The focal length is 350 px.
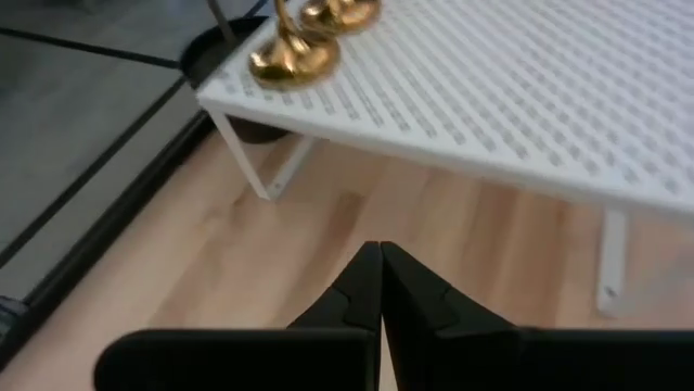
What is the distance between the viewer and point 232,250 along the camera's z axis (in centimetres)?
35.1

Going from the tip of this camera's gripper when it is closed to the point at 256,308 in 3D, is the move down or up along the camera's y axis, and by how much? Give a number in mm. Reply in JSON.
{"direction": "down", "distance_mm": 79}

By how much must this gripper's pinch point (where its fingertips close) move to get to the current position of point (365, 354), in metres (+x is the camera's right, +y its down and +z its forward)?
(-0.008, -0.003, -0.074)

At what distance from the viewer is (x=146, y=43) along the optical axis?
2.433 meters

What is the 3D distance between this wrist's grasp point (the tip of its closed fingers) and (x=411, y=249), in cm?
22.4

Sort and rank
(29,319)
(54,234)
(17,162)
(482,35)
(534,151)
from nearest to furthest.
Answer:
(534,151) < (482,35) < (29,319) < (54,234) < (17,162)

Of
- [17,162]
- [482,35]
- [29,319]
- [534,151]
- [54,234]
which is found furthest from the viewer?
[17,162]

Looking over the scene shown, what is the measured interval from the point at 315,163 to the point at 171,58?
2355 mm

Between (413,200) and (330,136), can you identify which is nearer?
(330,136)

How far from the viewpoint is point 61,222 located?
1.596 meters

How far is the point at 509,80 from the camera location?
236 millimetres

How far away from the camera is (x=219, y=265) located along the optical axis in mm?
342

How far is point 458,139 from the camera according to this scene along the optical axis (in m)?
0.208

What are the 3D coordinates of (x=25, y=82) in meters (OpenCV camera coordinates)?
(-2.221, -0.801, 2.384)

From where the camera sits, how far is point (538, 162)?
0.189m

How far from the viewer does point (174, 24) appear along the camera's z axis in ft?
8.338

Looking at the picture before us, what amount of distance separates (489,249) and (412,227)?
7.2 cm

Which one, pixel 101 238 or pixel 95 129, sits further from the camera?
pixel 95 129

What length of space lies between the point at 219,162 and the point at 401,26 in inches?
10.32

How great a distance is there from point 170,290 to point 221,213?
92mm

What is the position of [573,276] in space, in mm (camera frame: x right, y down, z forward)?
(188, 65, 293)

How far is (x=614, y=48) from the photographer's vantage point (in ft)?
0.792

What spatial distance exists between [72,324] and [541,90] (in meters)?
0.439

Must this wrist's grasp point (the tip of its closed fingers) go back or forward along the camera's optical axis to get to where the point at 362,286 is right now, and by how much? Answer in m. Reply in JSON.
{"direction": "back", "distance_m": 0.035}

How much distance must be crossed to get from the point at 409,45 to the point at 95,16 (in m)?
3.524

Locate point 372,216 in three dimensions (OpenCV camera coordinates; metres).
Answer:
(0.023, 0.018, 0.353)

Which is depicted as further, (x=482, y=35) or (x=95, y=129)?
(x=95, y=129)
